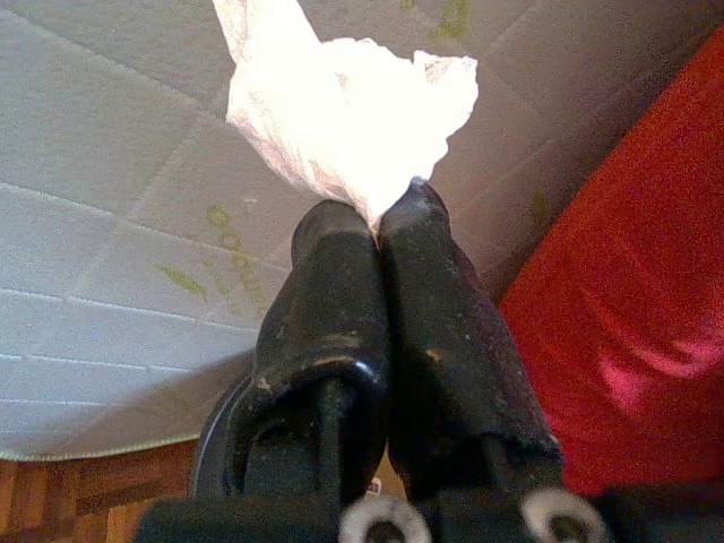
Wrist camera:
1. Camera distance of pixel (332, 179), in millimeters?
81 mm
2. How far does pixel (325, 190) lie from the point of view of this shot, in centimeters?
8 cm
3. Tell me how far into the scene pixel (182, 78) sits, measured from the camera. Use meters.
0.21 m
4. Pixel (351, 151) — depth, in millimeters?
80 mm
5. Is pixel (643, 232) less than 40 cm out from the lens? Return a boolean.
True
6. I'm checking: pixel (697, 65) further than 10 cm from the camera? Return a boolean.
True
